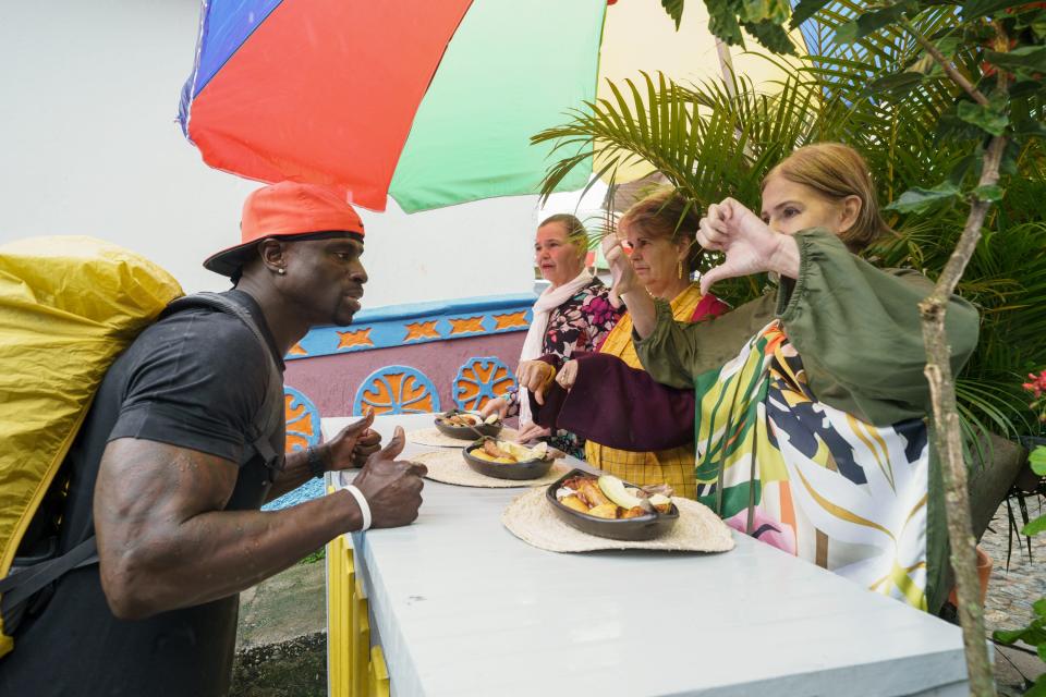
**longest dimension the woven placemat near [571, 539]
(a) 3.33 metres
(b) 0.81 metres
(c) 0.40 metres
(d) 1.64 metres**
(c)

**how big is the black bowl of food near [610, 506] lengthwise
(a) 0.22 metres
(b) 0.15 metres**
(a)

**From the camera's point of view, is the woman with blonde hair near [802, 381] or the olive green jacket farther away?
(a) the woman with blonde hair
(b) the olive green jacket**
(a)

